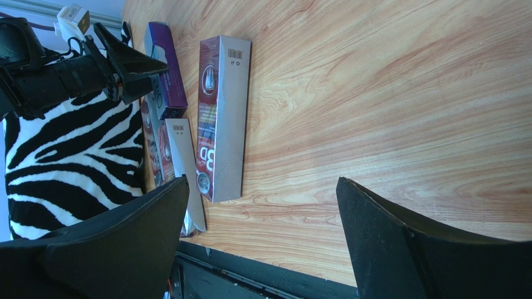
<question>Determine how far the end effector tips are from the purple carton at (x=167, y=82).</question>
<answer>Around 392 mm, I'd say.</answer>
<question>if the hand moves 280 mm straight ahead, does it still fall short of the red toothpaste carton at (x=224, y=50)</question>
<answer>no</answer>
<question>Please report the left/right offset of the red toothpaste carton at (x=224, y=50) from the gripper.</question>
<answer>Looks like 42 mm to the left.</answer>
